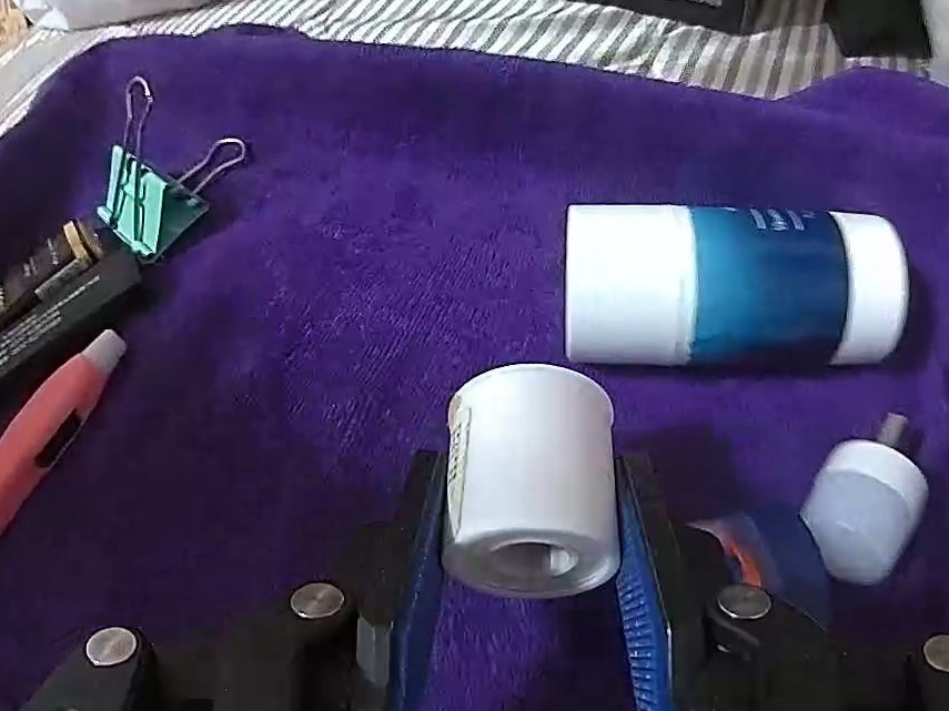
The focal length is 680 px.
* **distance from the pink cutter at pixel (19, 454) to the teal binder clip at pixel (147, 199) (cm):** 8.8
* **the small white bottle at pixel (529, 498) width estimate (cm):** 2.8
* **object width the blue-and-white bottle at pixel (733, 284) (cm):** 3.4
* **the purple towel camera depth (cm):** 19.2
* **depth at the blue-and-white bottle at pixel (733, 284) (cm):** 13.6
